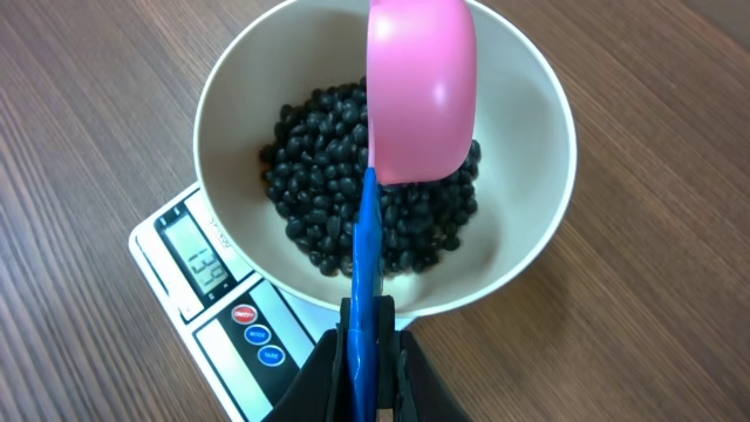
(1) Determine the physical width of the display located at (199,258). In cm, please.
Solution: roughly 1.8 centimeters
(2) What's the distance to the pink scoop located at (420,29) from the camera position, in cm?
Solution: Roughly 11.4 centimeters.
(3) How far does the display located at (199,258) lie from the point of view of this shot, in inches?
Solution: It's 9.1 inches away.
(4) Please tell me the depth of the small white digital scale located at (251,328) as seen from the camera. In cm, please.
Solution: Its depth is about 21.8 centimeters.
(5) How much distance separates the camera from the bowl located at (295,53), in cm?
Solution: Depth: 20.7 centimeters.
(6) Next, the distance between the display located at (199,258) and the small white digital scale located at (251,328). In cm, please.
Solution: It's about 5.5 centimeters.
